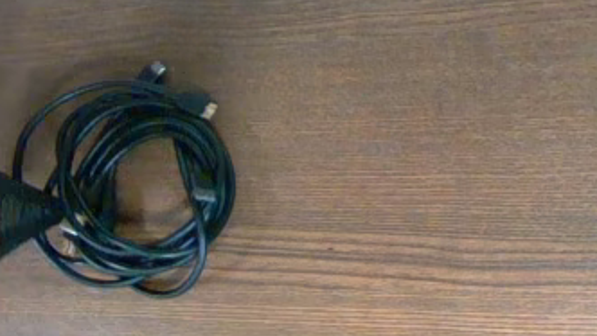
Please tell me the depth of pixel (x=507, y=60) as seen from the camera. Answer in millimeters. 367 millimeters
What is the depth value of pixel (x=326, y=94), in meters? 0.407 meters
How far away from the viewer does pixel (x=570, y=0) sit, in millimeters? 360 millimeters
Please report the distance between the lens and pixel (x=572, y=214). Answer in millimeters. 337 millimeters
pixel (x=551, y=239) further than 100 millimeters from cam yep
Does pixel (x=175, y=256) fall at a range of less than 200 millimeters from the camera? nope
